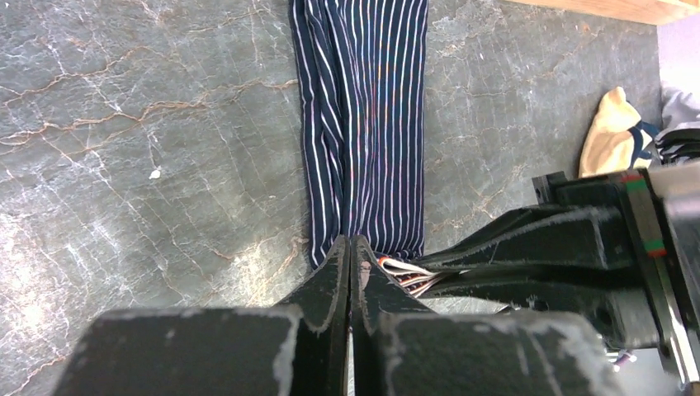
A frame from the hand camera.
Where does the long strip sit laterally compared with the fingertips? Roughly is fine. 11 mm right
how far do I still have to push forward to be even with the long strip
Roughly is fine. 104 mm
